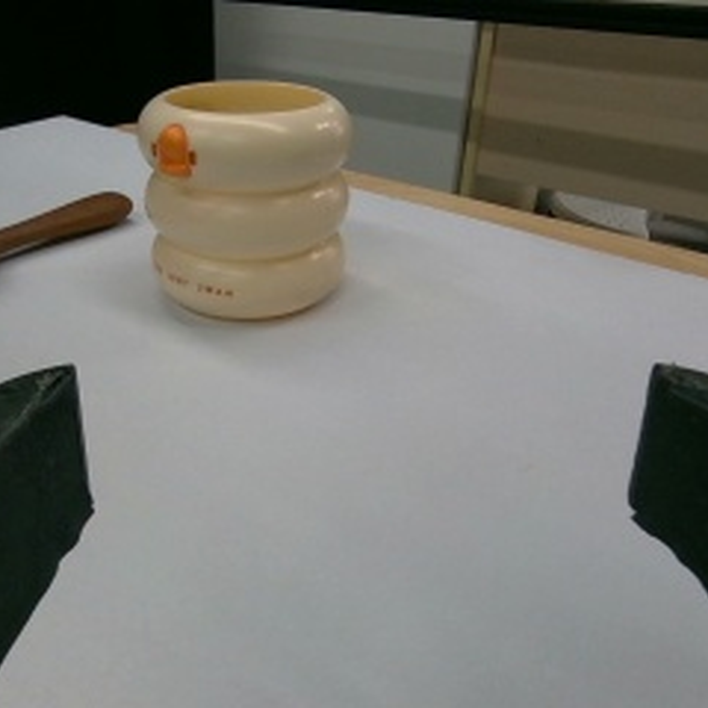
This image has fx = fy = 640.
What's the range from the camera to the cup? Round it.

0.27 m.

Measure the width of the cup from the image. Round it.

0.10 m.

